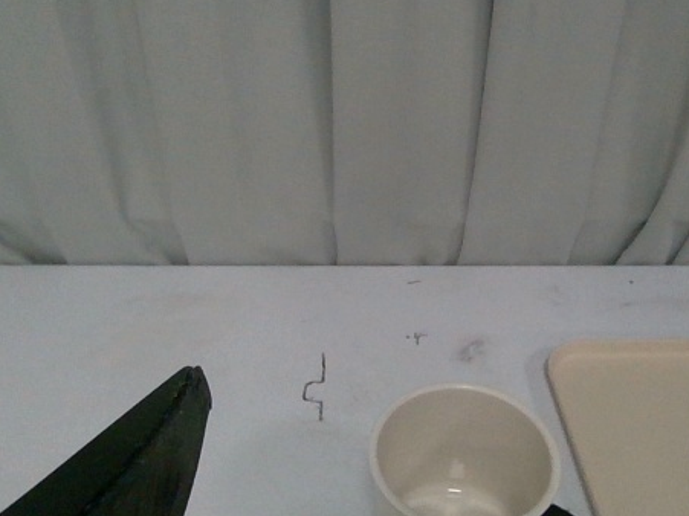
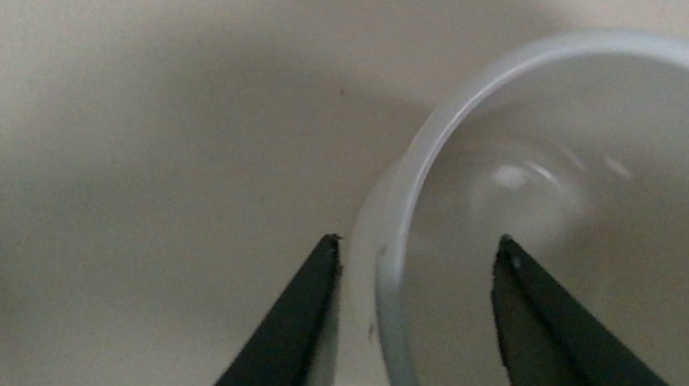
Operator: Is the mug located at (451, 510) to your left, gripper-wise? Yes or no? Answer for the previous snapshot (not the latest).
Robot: no
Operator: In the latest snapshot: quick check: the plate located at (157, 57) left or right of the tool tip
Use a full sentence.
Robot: With the gripper as reference, the plate located at (157, 57) sits to the left.
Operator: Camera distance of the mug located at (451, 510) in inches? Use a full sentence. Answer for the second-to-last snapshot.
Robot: The depth at the mug located at (451, 510) is 14.5 inches.
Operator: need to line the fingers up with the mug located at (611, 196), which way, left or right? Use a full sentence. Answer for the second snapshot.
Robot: The lateral correction needed for the mug located at (611, 196) is to the right.
